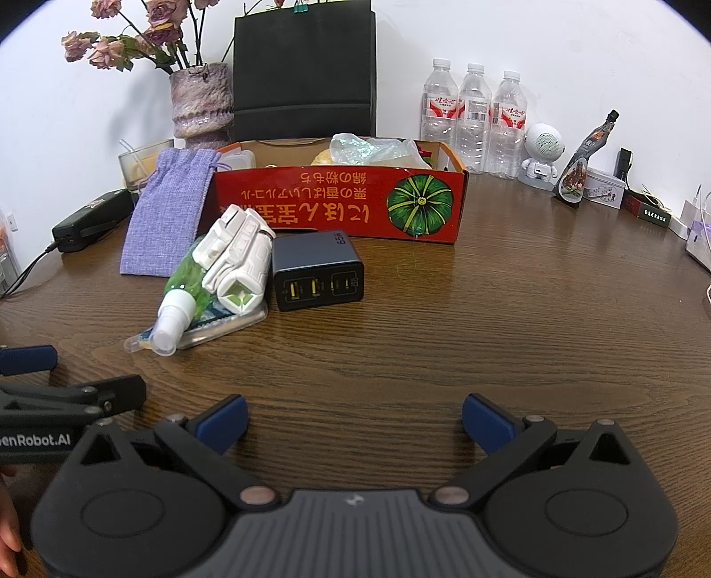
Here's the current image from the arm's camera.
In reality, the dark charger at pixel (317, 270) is 0.057 meters wide.
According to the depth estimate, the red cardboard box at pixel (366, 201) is 0.283 meters from the camera.
